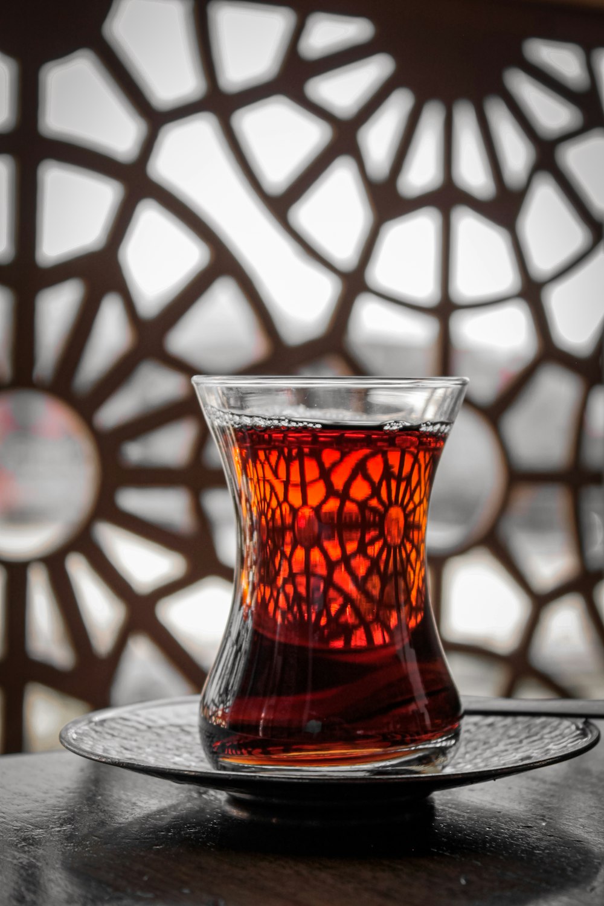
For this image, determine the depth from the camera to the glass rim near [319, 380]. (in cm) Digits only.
33.2
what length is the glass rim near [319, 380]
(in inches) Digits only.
2.4
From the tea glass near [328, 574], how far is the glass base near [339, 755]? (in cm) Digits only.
4.0
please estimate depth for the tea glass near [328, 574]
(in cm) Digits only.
34.0
